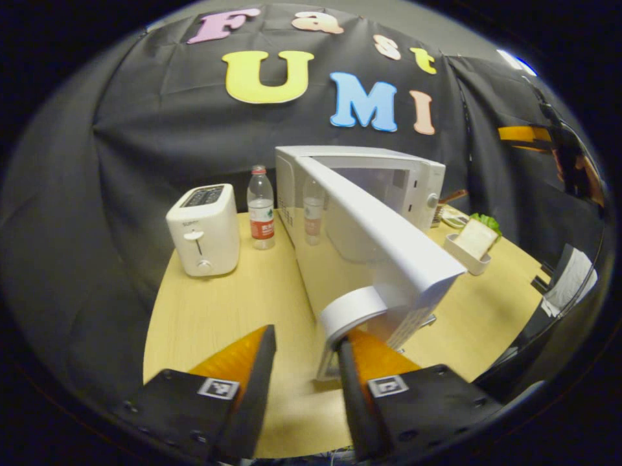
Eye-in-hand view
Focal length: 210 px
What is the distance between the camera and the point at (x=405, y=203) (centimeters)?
57.3 cm from the camera.

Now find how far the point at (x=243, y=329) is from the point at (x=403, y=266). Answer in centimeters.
Approximately 31.2 cm.

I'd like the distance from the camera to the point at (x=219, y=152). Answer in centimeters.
That's 61.8 cm.

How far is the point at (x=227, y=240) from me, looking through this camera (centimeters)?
The depth is 40.0 cm.

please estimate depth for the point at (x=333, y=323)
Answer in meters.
Depth: 0.117 m.

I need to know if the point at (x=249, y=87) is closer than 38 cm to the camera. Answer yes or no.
no

